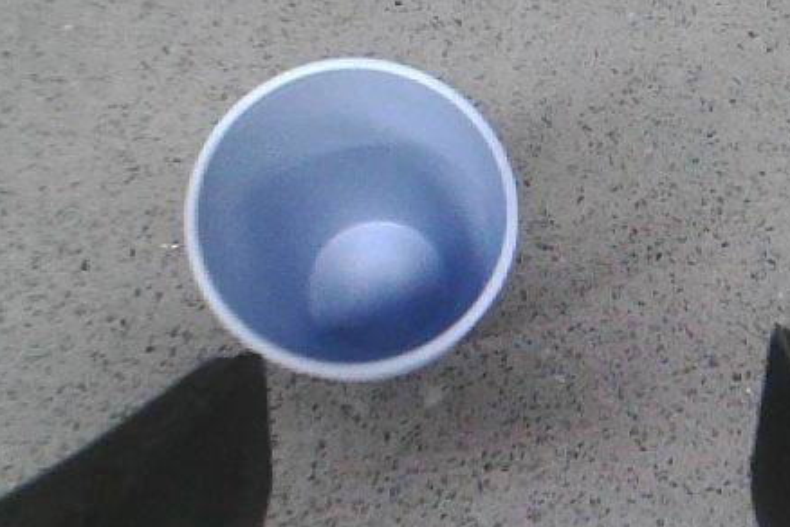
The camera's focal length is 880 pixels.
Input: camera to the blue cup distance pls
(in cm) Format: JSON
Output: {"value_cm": 31.1}
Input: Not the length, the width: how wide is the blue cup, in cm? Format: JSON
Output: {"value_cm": 7.8}
